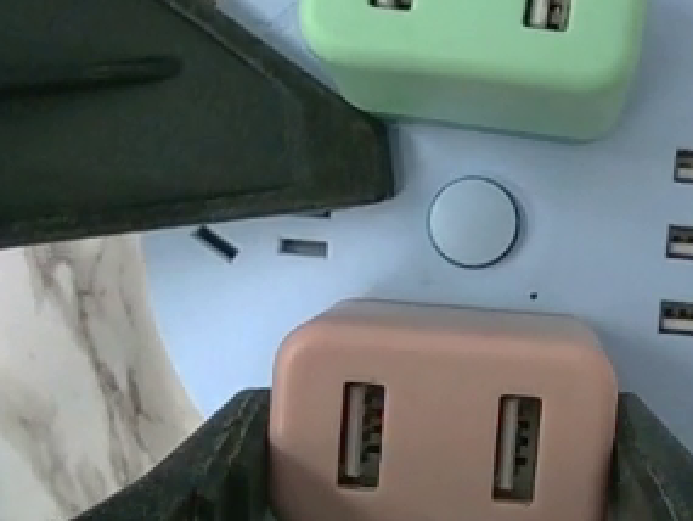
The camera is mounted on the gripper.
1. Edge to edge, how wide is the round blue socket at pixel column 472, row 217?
0.6 in
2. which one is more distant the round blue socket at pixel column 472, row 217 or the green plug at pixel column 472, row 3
the round blue socket
